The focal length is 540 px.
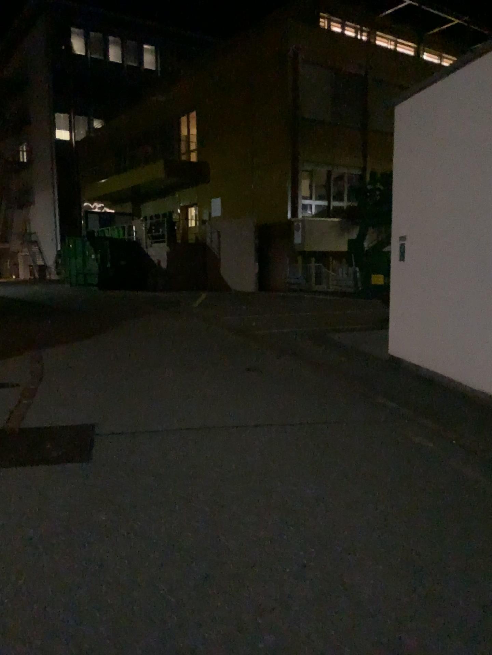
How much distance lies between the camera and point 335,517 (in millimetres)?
3023

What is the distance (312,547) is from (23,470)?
6.51 ft

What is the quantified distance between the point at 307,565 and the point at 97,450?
1.92 meters

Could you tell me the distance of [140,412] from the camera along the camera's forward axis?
472cm

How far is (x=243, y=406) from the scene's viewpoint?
193 inches

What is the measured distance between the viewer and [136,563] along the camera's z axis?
8.28 feet

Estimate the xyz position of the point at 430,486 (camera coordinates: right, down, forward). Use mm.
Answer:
(1188, 1063, 3463)

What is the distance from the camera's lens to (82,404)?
494 centimetres

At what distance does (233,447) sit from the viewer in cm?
400

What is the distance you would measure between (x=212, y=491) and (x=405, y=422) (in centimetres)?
208

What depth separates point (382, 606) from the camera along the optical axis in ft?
7.44

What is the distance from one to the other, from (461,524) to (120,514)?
188 centimetres

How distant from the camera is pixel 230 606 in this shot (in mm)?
2242

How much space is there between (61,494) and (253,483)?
1162 millimetres

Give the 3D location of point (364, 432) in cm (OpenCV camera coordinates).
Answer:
(96, 91, 439)

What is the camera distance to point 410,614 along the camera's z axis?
7.32 ft

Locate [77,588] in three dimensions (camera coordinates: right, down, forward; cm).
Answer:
(-72, 116, 233)
